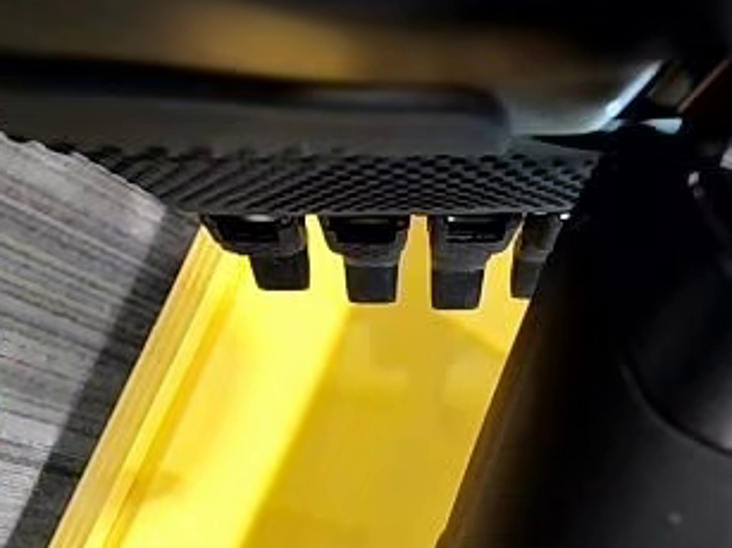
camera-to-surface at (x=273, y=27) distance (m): 0.05
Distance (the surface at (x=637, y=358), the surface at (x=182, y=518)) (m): 0.42
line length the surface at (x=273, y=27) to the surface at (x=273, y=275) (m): 0.11
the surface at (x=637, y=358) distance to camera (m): 0.05
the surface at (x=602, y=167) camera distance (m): 0.06
